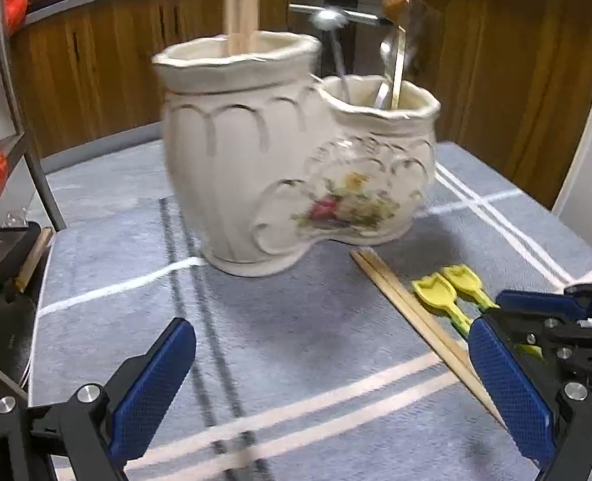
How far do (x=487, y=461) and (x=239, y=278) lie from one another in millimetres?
178

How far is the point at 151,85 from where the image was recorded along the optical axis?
1.351m

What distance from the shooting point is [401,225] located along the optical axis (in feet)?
0.729

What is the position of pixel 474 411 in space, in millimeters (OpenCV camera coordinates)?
(88, 88, 139)

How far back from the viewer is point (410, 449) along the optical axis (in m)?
0.130

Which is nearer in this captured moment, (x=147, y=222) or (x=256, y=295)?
(x=256, y=295)

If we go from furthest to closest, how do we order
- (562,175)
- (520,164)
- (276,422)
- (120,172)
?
(120,172), (520,164), (562,175), (276,422)

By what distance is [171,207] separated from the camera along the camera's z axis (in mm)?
268

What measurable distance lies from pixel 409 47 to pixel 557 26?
11.86 inches

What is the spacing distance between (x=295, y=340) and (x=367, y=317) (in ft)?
0.143

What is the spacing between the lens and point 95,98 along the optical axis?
1264mm

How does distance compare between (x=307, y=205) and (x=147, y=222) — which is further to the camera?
(x=147, y=222)

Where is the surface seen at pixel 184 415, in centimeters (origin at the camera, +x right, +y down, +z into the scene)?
(-5.7, 8.6, 14.6)

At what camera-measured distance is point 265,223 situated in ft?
0.584

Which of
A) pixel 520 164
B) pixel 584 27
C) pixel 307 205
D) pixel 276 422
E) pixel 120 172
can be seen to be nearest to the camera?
pixel 276 422

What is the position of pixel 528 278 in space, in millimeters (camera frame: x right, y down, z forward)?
(166, 29, 202)

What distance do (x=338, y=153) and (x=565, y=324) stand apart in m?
0.150

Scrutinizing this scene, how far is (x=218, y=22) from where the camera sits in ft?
4.213

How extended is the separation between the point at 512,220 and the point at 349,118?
18.2 cm

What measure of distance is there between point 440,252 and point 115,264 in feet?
0.770

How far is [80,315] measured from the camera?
7.42 inches

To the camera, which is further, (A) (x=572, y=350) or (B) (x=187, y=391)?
(B) (x=187, y=391)

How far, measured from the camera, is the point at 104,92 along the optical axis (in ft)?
4.159
